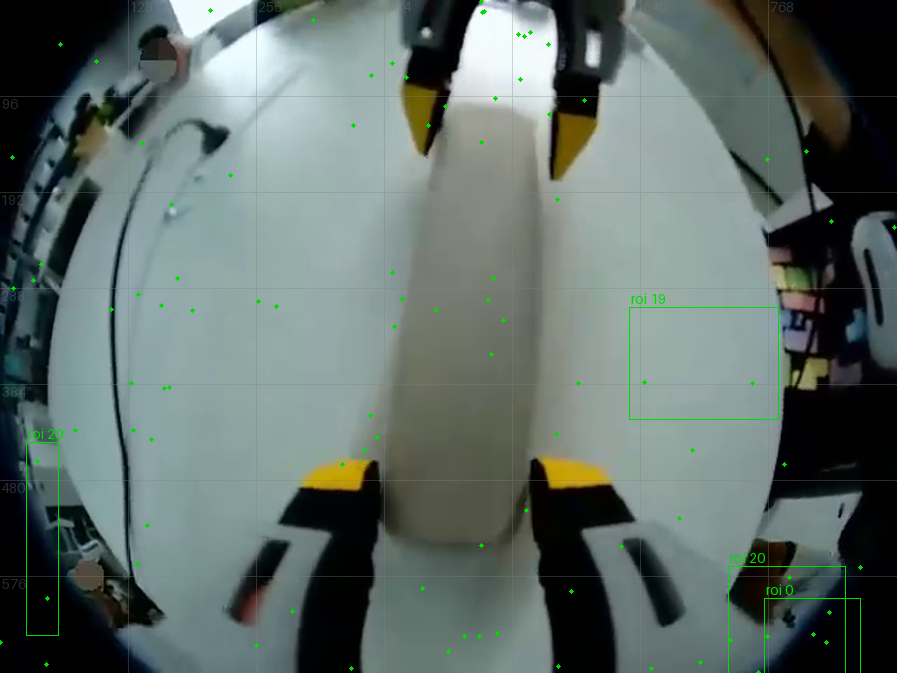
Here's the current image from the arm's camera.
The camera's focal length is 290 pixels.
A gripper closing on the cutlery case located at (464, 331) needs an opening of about 5.4 centimeters.
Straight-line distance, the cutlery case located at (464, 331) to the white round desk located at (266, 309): 11.5 centimeters.
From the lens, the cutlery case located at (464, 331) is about 11.1 centimeters away.
